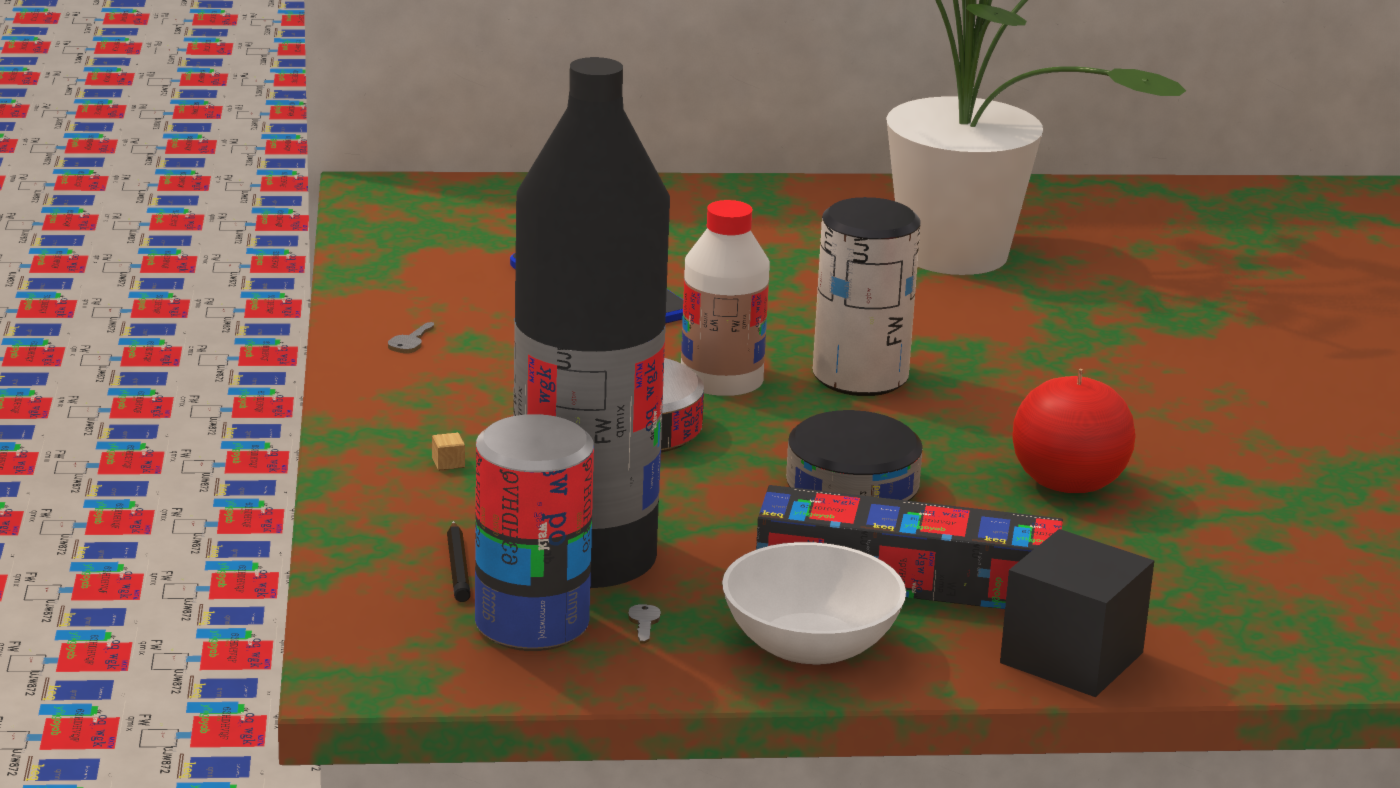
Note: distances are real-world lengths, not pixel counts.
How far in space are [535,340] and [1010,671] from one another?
1.085 ft

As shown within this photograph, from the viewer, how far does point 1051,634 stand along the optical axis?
64.51 inches

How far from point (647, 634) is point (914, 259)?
39.5cm

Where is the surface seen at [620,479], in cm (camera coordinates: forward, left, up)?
(169.9, 4.6, -5.0)

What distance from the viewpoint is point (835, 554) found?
5.594 ft

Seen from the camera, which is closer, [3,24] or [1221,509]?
[1221,509]

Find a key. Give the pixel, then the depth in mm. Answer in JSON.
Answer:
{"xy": [644, 620], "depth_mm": 1688}

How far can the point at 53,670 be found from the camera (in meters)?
3.19

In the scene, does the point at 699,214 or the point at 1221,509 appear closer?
the point at 1221,509

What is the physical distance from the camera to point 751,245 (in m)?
1.94

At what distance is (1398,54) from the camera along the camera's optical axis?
92.20 inches

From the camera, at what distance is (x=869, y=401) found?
1.97 meters

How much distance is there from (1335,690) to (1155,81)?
552 millimetres

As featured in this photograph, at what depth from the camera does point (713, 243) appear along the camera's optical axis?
193.4cm

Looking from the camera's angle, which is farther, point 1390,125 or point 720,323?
point 1390,125

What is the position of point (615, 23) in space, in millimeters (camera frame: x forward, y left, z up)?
(2272, 66, 289)

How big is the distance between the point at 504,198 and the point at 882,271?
1.444ft

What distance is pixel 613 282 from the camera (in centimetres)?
164.1
